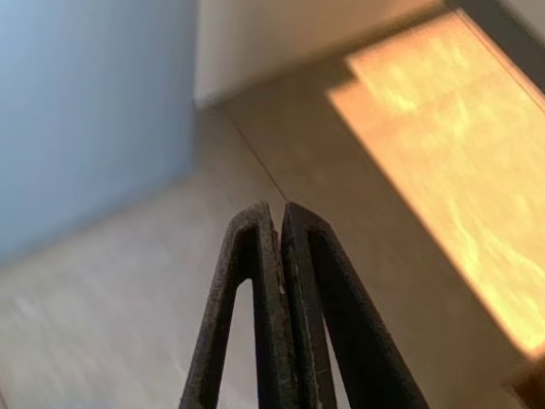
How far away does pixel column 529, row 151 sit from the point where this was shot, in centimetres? 140.1 cm.
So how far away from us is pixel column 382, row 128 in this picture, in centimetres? 138.0 cm.
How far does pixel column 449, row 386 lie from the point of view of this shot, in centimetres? 115.7 cm.
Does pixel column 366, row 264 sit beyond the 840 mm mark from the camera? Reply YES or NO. YES.
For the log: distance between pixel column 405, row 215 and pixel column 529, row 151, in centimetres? 31.1 cm.
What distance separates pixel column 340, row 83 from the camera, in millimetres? 1414 mm.
